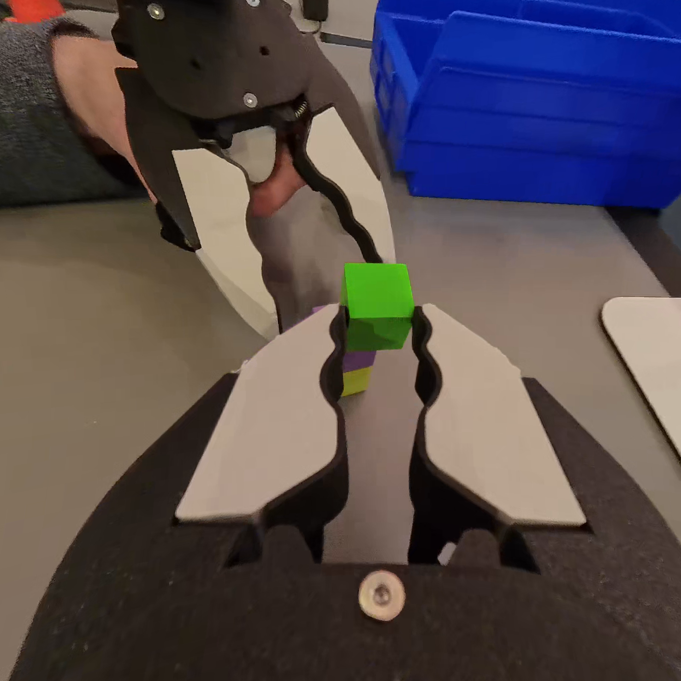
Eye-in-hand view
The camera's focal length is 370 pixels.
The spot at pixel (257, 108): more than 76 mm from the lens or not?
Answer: yes
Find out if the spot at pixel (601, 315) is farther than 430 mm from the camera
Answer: no
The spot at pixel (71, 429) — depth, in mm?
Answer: 190 mm
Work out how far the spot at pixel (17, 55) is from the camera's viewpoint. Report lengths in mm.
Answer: 224 mm
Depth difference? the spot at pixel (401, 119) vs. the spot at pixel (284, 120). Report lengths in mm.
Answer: 100 mm
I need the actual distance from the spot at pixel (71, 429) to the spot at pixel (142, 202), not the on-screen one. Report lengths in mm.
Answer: 176 mm
